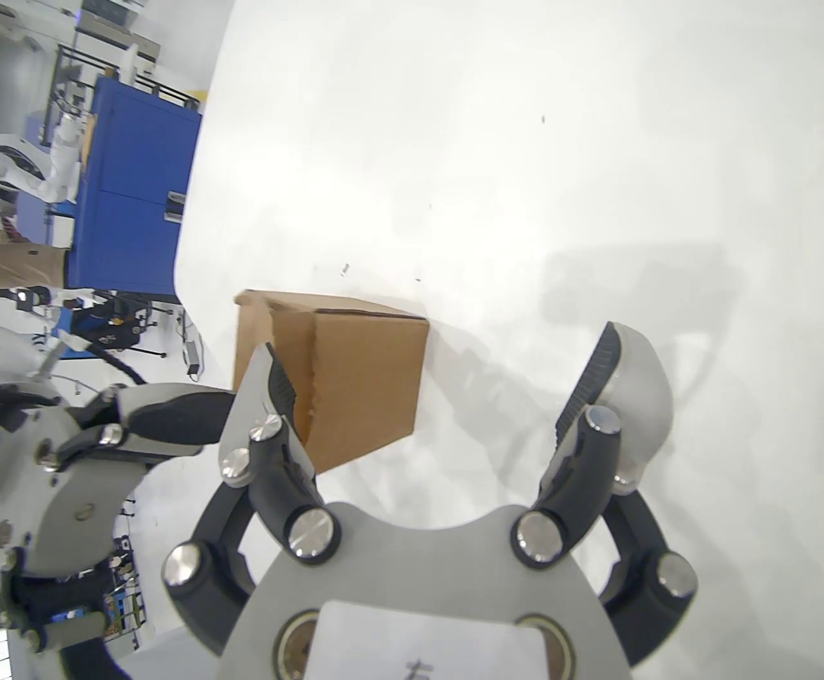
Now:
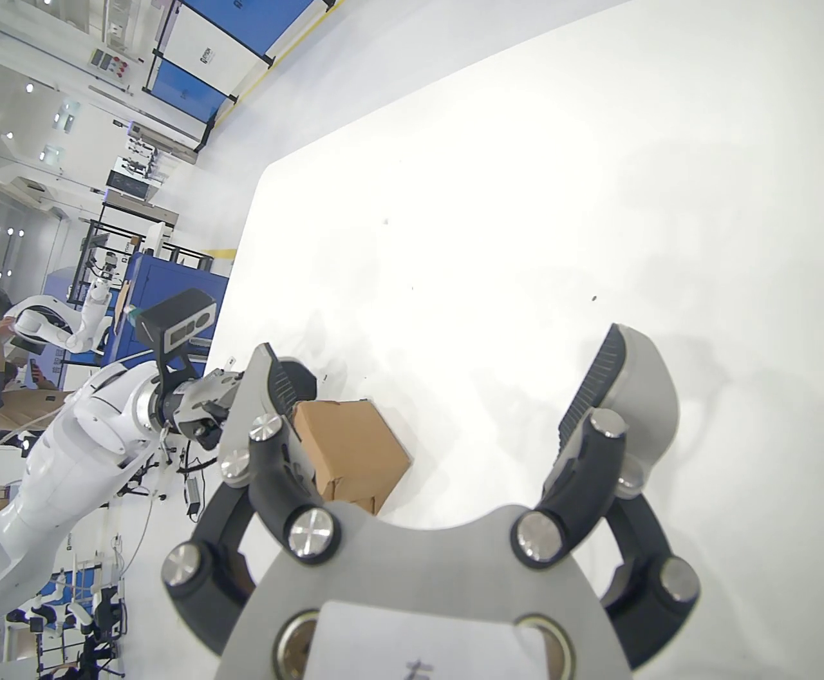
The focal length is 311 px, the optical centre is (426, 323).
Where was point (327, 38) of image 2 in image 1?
out of view
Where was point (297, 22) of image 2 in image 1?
out of view
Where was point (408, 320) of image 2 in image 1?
[534, 177]
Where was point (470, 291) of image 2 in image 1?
[722, 125]
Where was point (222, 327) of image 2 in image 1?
[200, 178]
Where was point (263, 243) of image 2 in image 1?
[256, 46]
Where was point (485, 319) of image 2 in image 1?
[752, 194]
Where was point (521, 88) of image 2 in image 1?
out of view
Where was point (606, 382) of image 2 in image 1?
on the gripper
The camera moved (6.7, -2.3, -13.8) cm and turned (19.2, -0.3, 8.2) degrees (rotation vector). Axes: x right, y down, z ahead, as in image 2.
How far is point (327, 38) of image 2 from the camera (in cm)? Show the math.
Match in image 1: out of view, so can't triangulate
Depth ≈ 269.5 cm
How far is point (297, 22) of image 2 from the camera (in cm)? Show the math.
Match in image 1: out of view, so can't triangulate
Depth ≈ 314.3 cm
